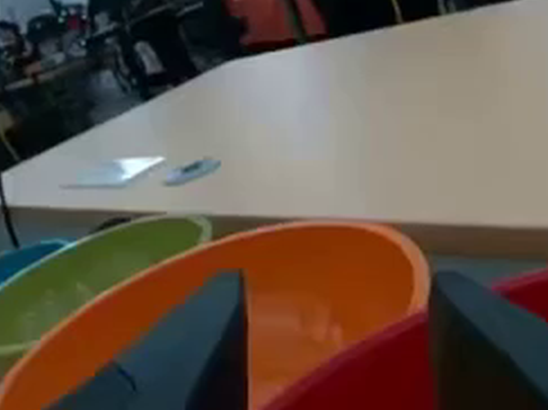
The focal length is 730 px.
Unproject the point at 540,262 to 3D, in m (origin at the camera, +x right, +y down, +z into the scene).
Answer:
(0.162, 0.035, 0.451)

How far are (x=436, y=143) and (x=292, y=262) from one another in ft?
0.908

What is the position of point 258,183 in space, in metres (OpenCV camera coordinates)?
(-0.016, -0.022, 0.725)

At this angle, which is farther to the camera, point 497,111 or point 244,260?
point 497,111

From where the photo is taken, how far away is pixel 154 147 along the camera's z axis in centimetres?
106.5

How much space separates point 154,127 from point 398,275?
36.01 inches

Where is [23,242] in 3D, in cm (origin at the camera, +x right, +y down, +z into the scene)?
(-35.2, 5.2, 102.3)

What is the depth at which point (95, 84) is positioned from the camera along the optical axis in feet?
15.507

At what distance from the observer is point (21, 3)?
488.8cm

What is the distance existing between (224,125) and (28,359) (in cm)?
68.7

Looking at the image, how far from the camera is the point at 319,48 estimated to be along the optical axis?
54.61 inches

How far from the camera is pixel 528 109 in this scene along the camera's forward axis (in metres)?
0.653

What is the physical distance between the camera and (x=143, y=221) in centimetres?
59.8

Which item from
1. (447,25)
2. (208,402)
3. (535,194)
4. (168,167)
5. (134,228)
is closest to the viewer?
(208,402)

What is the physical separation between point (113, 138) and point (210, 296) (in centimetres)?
117.8

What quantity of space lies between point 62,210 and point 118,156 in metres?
0.194

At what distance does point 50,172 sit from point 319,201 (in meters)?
0.670

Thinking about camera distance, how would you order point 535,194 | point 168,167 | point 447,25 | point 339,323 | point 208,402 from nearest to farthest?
point 208,402
point 339,323
point 535,194
point 168,167
point 447,25

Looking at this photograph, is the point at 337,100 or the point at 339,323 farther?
the point at 337,100

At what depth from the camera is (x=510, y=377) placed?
2.98 inches

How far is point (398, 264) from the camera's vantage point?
363 millimetres

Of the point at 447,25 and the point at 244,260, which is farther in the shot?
the point at 447,25

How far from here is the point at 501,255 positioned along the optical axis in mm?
471
